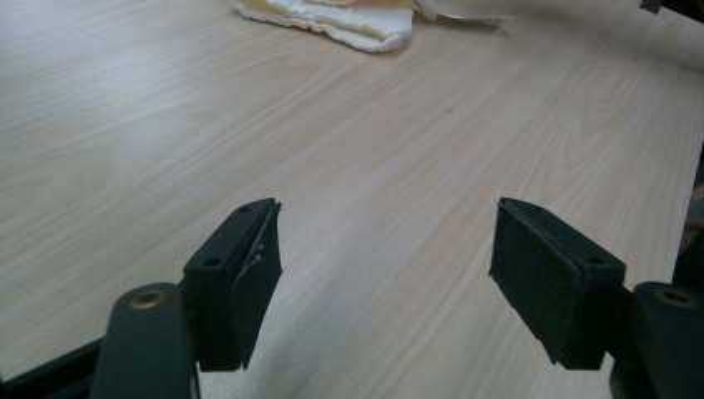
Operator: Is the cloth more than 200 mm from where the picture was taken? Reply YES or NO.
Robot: YES
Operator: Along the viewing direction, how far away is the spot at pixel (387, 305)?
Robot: 156 mm
